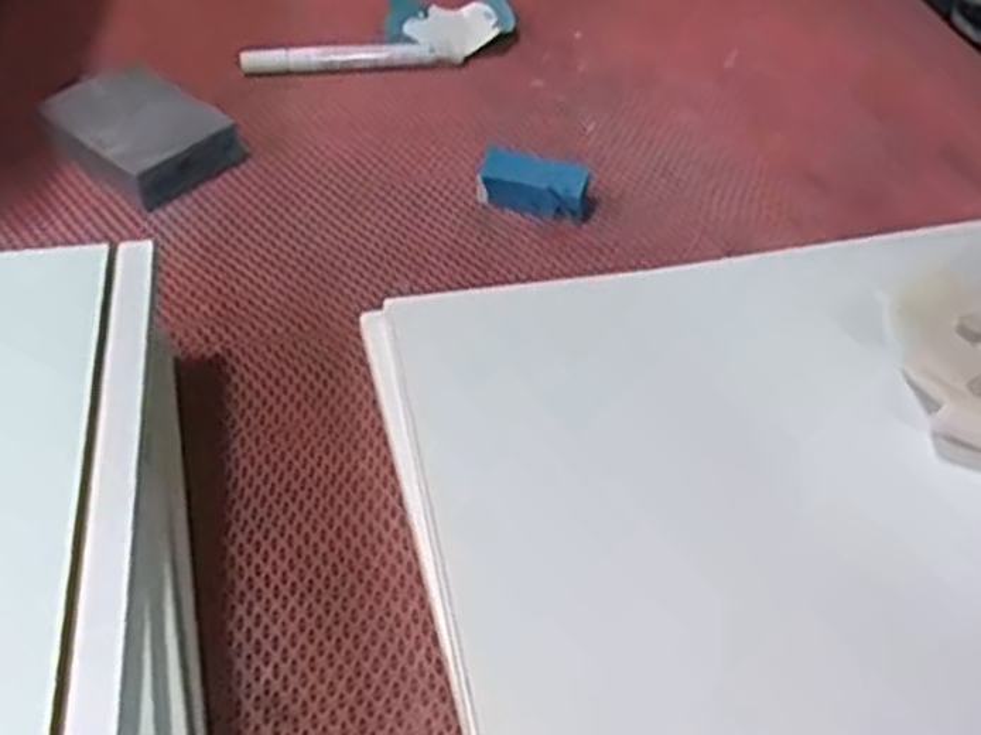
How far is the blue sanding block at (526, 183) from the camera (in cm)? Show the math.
Edges: (477, 176), (588, 198)
True size ≈ 6.4 cm
Apparent size = √((588 - 477)² + (198 - 176)²) = 113 px
Focal length ≈ 990 px
Depth = focal length × true size / apparent size = 990 × 6.4 / 113 = 56.1 cm
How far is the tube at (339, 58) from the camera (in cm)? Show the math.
Edges: (238, 63), (437, 52)
True size ≈ 13.0 cm
Apparent size = √((437 - 238)² + (63 - 52)²) = 199 px
Depth = focal length × true size / apparent size = 990 × 13.0 / 199 = 64.7 cm
